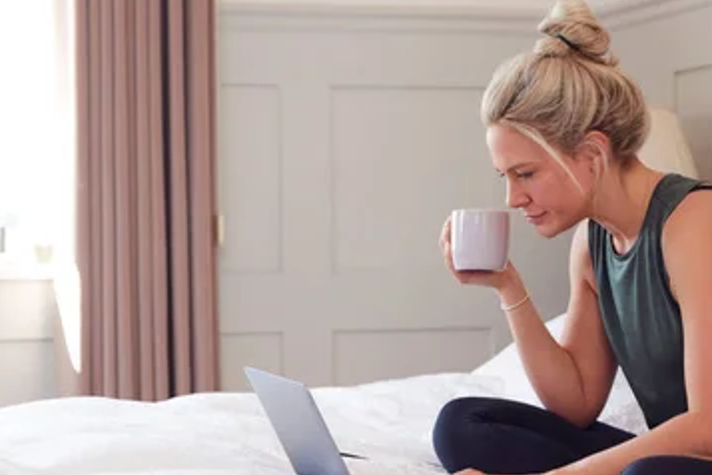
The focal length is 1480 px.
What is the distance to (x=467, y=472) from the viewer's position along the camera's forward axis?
1.89 metres

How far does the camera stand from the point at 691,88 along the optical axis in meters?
3.71

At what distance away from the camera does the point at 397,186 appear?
428cm

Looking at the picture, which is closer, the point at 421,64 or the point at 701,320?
the point at 701,320

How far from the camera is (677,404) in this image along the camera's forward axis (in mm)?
2078

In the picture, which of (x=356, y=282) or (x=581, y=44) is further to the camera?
(x=356, y=282)

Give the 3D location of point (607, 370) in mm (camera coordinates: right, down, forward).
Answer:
(391, 206, 2328)

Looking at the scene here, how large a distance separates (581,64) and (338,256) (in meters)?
2.25

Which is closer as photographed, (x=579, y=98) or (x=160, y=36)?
(x=579, y=98)

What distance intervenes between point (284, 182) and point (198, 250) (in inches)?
13.6

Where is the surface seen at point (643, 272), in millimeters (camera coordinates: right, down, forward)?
(392, 47, 2041)

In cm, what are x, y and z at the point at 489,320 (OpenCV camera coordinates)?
(39, 24, 433)

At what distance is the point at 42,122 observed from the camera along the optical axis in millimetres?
4146

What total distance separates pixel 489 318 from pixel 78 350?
1.20 m

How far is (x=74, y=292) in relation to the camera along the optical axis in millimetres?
3940

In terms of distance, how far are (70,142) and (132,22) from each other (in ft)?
1.19

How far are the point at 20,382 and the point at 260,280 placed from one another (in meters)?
0.72

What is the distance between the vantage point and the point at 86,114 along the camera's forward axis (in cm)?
392

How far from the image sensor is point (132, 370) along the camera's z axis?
3.98 m

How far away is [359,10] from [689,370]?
2488mm

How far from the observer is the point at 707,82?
362 cm
